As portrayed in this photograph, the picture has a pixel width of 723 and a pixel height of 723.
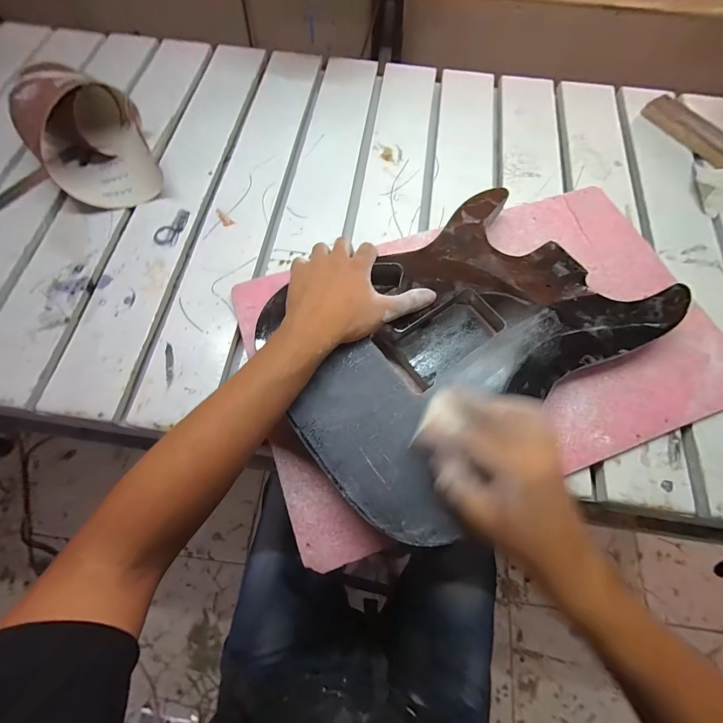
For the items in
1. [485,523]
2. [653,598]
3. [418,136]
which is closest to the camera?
[485,523]

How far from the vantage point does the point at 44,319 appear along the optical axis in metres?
0.40

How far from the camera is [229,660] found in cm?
47.6

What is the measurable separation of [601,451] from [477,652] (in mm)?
388

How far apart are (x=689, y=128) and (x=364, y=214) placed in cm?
52.9

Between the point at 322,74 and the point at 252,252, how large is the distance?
0.39 meters

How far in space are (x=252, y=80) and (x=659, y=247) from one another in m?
0.69

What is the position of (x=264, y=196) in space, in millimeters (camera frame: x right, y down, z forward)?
(-141, -238, 480)

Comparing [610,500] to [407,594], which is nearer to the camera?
[610,500]

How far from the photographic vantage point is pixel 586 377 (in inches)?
15.10

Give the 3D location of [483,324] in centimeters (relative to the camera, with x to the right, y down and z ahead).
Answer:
(13.7, -4.2, 38.2)

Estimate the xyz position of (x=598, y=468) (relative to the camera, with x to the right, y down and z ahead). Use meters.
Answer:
(0.256, 0.116, 0.367)

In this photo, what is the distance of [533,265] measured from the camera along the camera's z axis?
38.9cm

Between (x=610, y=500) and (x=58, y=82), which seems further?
(x=58, y=82)

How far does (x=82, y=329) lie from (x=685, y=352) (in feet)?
2.37

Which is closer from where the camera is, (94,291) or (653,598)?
(94,291)

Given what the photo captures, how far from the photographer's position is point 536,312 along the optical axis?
14.29 inches

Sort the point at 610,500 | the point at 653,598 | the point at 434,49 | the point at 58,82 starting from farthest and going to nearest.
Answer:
the point at 653,598 > the point at 434,49 > the point at 58,82 > the point at 610,500

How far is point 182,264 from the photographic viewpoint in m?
0.44

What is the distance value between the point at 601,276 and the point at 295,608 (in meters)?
0.64

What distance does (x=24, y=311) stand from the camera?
0.40 metres

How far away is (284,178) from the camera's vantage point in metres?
0.49

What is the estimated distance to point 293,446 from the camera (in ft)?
1.14
